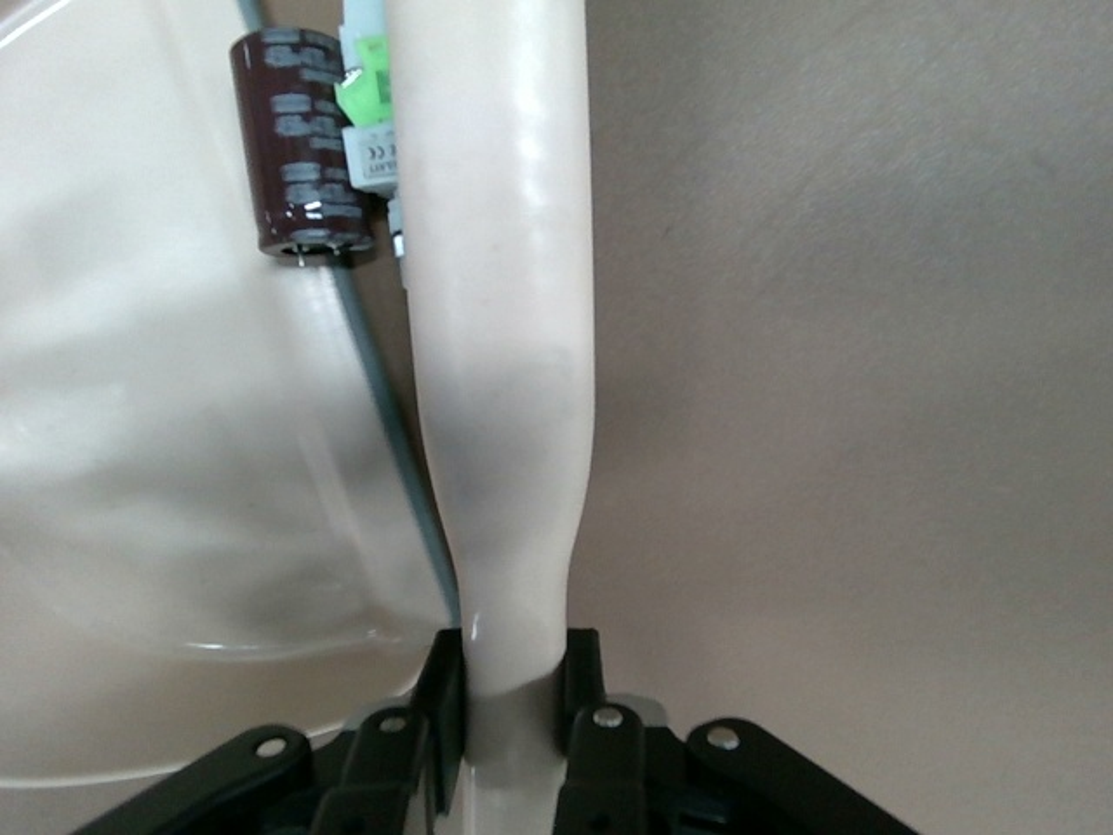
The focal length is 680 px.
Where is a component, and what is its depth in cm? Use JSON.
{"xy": [310, 213], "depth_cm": 16.8}
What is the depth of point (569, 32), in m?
0.13
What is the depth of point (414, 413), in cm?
20.2
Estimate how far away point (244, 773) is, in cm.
10.2
